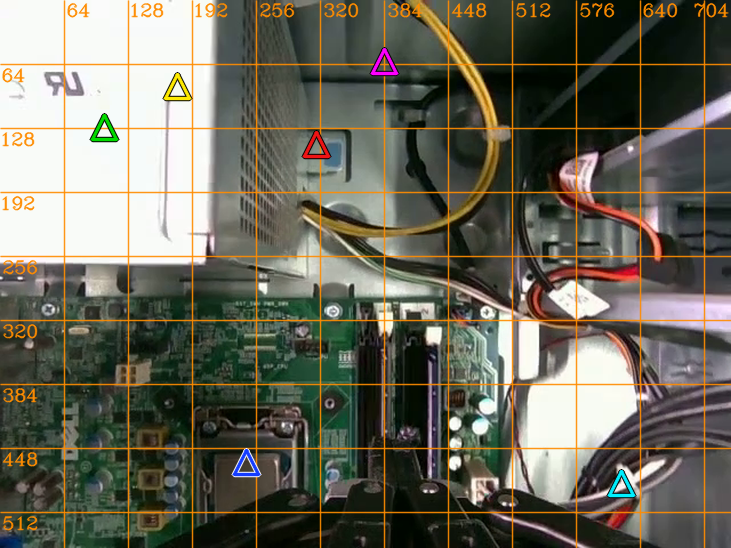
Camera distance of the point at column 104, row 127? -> 2.8 inches.
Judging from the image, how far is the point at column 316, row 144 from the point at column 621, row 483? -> 7.6 inches.
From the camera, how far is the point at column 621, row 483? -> 6.4 inches.
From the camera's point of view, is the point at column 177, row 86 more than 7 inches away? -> No.
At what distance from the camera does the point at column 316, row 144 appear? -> 8.8 inches.
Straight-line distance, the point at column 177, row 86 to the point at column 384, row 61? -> 6.1 inches.
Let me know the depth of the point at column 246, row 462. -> 8.1 inches.
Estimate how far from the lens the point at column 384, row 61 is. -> 8.1 inches.
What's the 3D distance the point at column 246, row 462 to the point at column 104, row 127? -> 6.8 inches.
